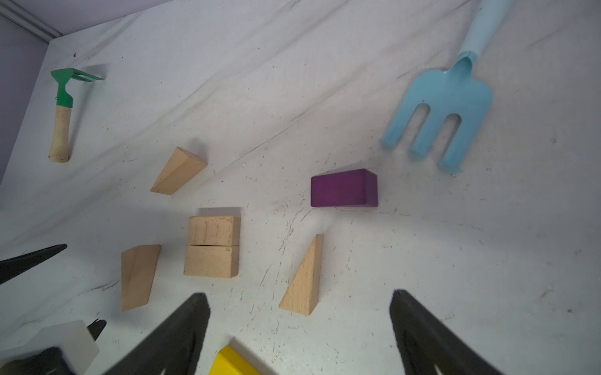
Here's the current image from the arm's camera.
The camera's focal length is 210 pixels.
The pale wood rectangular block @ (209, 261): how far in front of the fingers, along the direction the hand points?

About 103 millimetres.

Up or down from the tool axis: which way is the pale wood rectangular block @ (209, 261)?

Down.

